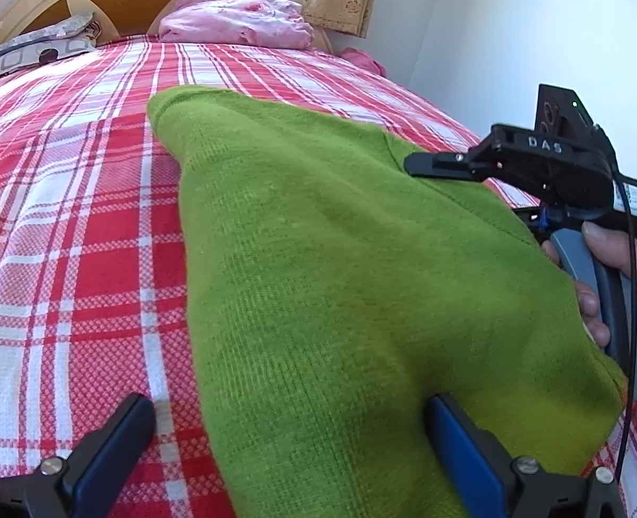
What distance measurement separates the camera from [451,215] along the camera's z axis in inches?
6.41

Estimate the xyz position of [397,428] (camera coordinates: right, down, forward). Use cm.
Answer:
(2.3, 4.7, 8.1)

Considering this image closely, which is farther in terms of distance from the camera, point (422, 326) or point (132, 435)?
point (422, 326)

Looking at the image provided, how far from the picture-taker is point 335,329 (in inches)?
3.44

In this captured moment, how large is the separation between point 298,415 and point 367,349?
2.7 centimetres

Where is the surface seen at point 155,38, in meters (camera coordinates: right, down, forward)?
(-0.607, -0.917, 0.960)

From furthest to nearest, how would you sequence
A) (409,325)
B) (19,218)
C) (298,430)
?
(19,218) → (409,325) → (298,430)

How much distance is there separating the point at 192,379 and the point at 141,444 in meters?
0.035

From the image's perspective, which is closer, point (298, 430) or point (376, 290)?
point (298, 430)

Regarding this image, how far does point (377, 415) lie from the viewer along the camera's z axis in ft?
0.255

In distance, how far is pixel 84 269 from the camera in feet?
0.439

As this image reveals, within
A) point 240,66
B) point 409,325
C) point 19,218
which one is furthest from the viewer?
point 240,66

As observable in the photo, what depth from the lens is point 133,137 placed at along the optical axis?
235mm

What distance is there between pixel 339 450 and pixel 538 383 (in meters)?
0.105

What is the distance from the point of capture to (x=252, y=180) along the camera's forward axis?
0.395ft

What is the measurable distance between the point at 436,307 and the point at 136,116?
312 millimetres

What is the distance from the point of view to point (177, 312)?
0.134 m

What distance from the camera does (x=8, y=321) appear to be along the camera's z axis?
0.097 m

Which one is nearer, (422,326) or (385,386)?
(385,386)

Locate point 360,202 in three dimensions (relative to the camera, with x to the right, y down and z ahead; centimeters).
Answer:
(1.8, -2.4, 13.7)

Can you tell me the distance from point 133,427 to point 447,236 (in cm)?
15.5

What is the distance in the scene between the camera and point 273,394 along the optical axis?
2.99 inches
